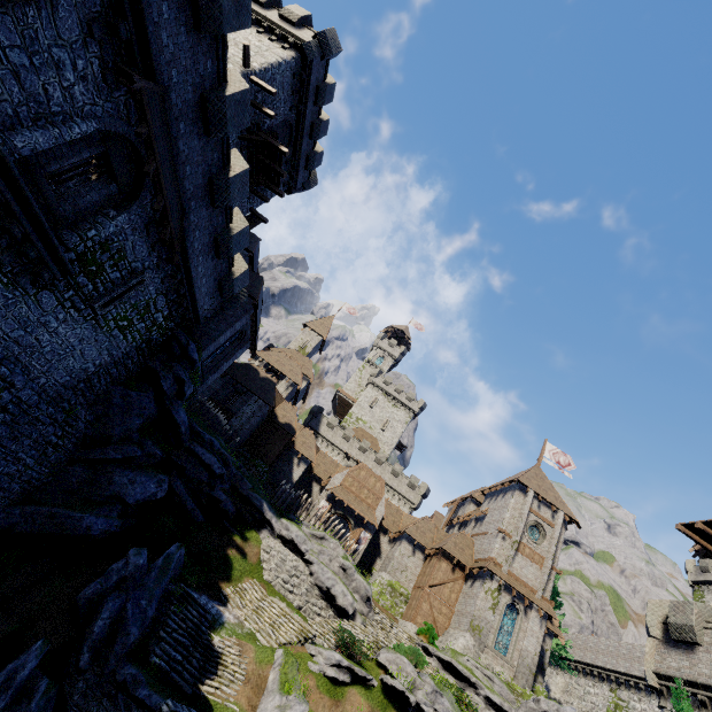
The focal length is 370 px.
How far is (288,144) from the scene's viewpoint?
27664mm

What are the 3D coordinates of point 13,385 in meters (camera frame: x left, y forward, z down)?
(11.63, 12.55, 0.99)

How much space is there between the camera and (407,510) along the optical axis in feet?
175

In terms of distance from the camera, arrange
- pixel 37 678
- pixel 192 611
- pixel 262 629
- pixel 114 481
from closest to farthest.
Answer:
1. pixel 37 678
2. pixel 192 611
3. pixel 114 481
4. pixel 262 629

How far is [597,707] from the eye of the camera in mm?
33791

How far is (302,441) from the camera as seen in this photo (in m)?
39.7

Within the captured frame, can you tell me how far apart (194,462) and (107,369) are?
27.8 ft

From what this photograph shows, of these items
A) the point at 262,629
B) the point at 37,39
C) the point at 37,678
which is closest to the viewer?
the point at 37,39

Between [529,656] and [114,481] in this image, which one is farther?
[529,656]

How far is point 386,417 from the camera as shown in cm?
6554

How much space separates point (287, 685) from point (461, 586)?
22044 mm

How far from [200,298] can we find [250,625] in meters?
17.8

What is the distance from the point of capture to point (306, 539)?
27393mm

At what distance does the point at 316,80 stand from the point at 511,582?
4182 centimetres

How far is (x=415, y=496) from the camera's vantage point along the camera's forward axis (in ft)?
178

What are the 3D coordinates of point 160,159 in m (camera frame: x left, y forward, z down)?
(6.00, 11.26, -6.04)

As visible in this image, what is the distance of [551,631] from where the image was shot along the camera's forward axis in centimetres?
3286

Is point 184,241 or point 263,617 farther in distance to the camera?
point 263,617

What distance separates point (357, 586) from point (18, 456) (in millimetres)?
22590

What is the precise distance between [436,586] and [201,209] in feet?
113

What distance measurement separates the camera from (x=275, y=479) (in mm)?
36724

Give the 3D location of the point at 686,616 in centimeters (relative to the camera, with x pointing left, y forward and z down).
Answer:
(-1649, 1834, 1299)

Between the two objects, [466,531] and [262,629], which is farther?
[466,531]
